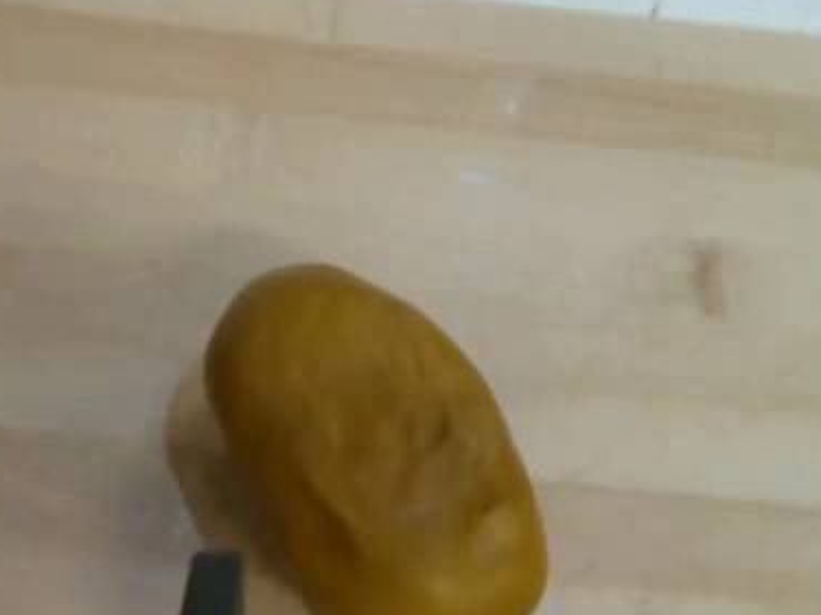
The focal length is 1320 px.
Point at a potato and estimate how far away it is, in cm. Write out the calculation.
Pixel: (373, 465)
Edge pixels: (274, 518), (495, 403)
Size in the image = sqrt((495 - 274)^2 + (518 - 403)^2) = 249 px
Real size: about 5.1 cm
Distance from the camera = focal length * real size / size in the image = 1320 * 5.1 / 249 = 27.0 cm
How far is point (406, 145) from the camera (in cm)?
35.8
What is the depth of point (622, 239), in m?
0.351
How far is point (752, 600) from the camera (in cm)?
31.4
